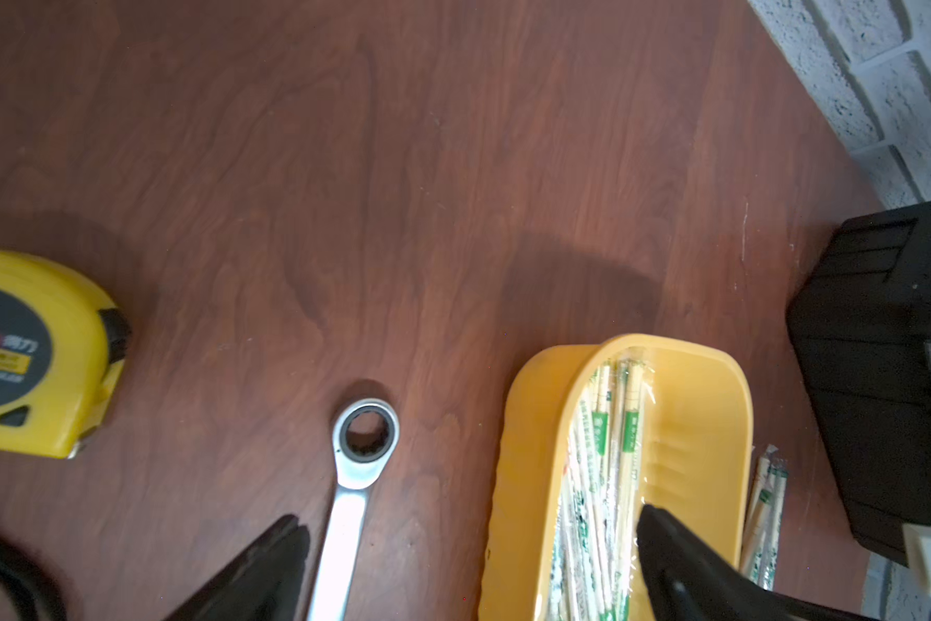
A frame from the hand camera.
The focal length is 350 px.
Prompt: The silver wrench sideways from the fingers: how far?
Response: Maybe 5.5 centimeters left.

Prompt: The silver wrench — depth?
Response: Depth: 16.5 centimeters.

